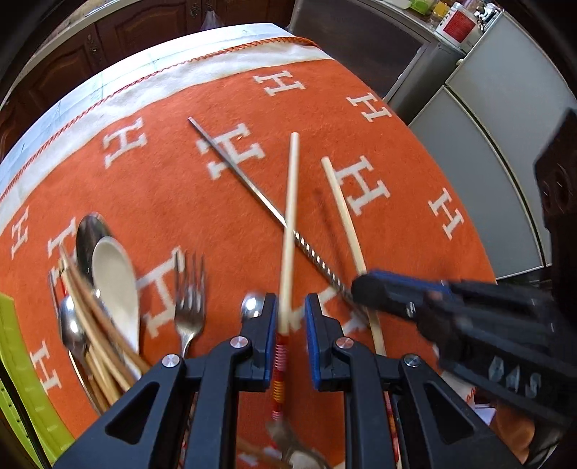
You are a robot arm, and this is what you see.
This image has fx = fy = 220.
Q1. Judging from the image, how far is the small steel spoon at 250,307 from the twisted grip at 313,255? In cm, please. No need to be exact. Number only.
A1. 5

Q2. In this image, which is closer: the point at 328,104 or the twisted grip at 313,255?
A2. twisted grip at 313,255

Q3. How far off is the point at 210,198 from whoever took this picture? In cm, please. No need to be exact. Number only.
A3. 15

Q4. quick q: the steel fork at 187,299 under 7.8 centimeters from the cam?
A4. No.

Q5. depth from camera for the white ceramic soup spoon at 115,281
In cm, please. No need to be exact. Number only.
A5. 11

Q6. How far back from the lens is the small steel spoon at 250,307? In cm, please. No need to be exact. Number only.
A6. 13

